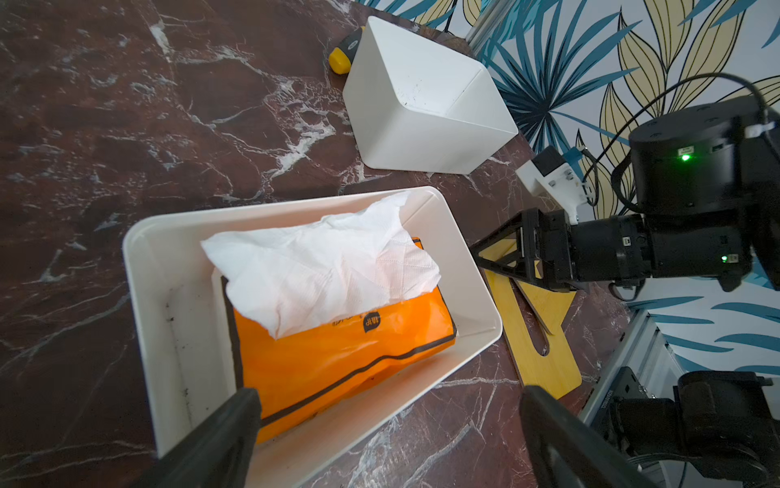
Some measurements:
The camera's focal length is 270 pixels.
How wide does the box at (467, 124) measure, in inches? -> 8.9
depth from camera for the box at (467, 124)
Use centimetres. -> 32.0
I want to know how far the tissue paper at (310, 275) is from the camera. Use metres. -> 0.157
